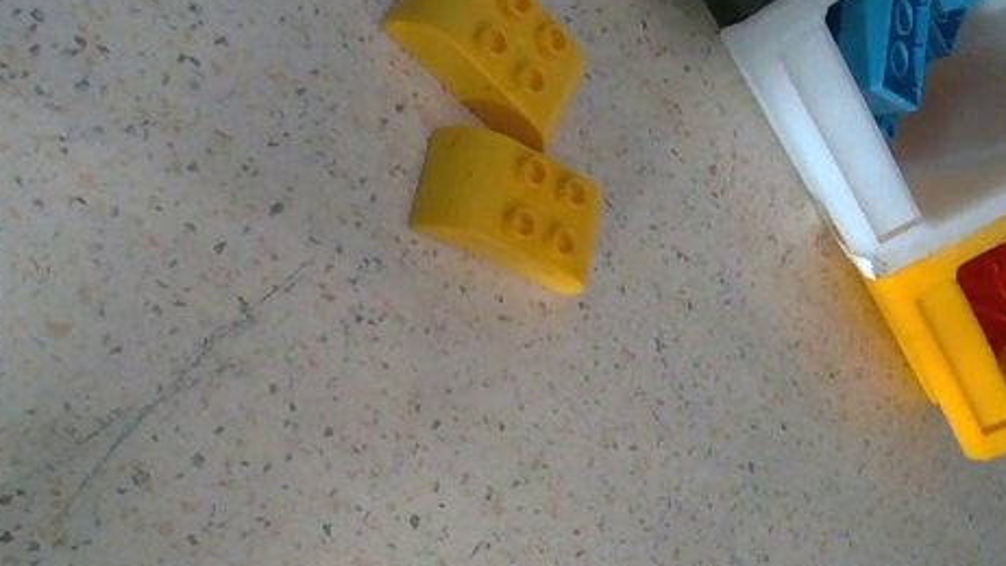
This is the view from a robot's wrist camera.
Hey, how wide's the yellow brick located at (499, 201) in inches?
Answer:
~1.3 in
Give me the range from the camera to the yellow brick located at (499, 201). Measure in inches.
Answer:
~9.5 in
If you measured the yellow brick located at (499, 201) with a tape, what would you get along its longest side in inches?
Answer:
~2.2 in
